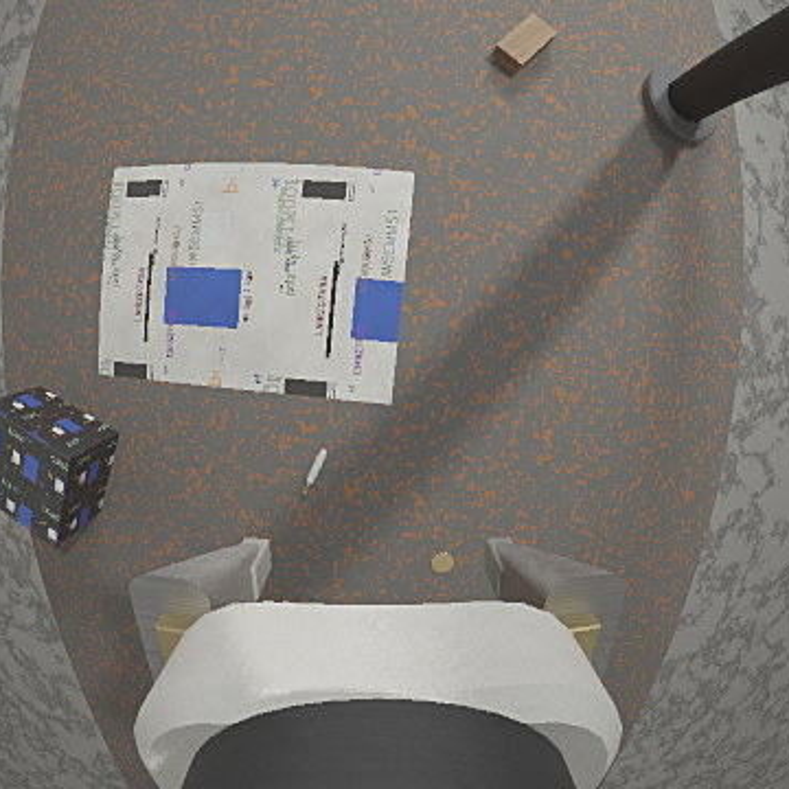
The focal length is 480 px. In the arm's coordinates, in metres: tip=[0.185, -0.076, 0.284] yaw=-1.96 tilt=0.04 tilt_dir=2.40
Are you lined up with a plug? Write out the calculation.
Plug: pixel (314, 470)
Spot straight below the gripper: (381, 390)
Offset right in the image ≈ -0.062 m
Offset up in the image ≈ -0.073 m
Image right, in the arm's axes = (cos(yaw), sin(yaw)) = (cos(-1.96), sin(-1.96)) = (-0.379, -0.925)
Image up, in the arm's axes = (-sin(yaw), cos(yaw)) = (0.925, -0.379)
Move = offset right * image right + offset up * image up = -0.062 * (-0.379, -0.925) + (-0.073) * (0.925, -0.379) = (-0.044, 0.085) m
New position = tip + move = (0.185, -0.076) + (-0.044, 0.085) = (0.141, 0.009) m
Distance to move = sqrt((-0.044)^2 + 0.085^2) = 0.096 m
Lined up (within 0.02 m)? 0.096 >= 0.02, so no
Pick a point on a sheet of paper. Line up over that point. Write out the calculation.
Sheet of paper: pixel (257, 277)
Spot straight below the gripper: (381, 390)
Offset right in the image ≈ -0.112 m
Offset up in the image ≈ 0.103 m
Image right, in the arm's axes = (cos(yaw), sin(yaw)) = (cos(-1.96), sin(-1.96)) = (-0.379, -0.925)
Image up, in the arm's axes = (-sin(yaw), cos(yaw)) = (0.925, -0.379)
Move = offset right * image right + offset up * image up = -0.112 * (-0.379, -0.925) + 0.103 * (0.925, -0.379) = (0.138, 0.065) m
New position = tip + move = (0.185, -0.076) + (0.138, 0.065) = (0.323, -0.011) m
Distance to move = sqrt(0.138^2 + 0.065^2) = 0.153 m
Lined up already (within 0.02 m)? 0.153 >= 0.02, so no
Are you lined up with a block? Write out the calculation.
Block: pixel (524, 42)
Spot straight below the gripper: (381, 390)
Offset right in the image ≈ 0.133 m
Offset up in the image ≈ 0.332 m
Image right, in the arm's axes = (cos(yaw), sin(yaw)) = (cos(-1.96), sin(-1.96)) = (-0.379, -0.925)
Image up, in the arm's axes = (-sin(yaw), cos(yaw)) = (0.925, -0.379)
Move = offset right * image right + offset up * image up = 0.133 * (-0.379, -0.925) + 0.332 * (0.925, -0.379) = (0.257, -0.249) m
New position = tip + move = (0.185, -0.076) + (0.257, -0.249) = (0.442, -0.325) m
Distance to move = sqrt(0.257^2 + (-0.249)^2) = 0.358 m
Lined up (within 0.02 m)? 0.358 >= 0.02, so no
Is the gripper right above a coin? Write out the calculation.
Coin: pixel (443, 562)
Spot straight below the gripper: (381, 390)
Offset right in the image ≈ 0.063 m
Offset up in the image ≈ -0.174 m
Image right, in the arm's axes = (cos(yaw), sin(yaw)) = (cos(-1.96), sin(-1.96)) = (-0.379, -0.925)
Image up, in the arm's axes = (-sin(yaw), cos(yaw)) = (0.925, -0.379)
Move = offset right * image right + offset up * image up = 0.063 * (-0.379, -0.925) + (-0.174) * (0.925, -0.379) = (-0.185, 0.008) m
New position = tip + move = (0.185, -0.076) + (-0.185, 0.008) = (0.000, -0.068) m
Distance to move = sqrt((-0.185)^2 + 0.008^2) = 0.185 m
Lined up (within 0.02 m)? 0.185 >= 0.02, so no
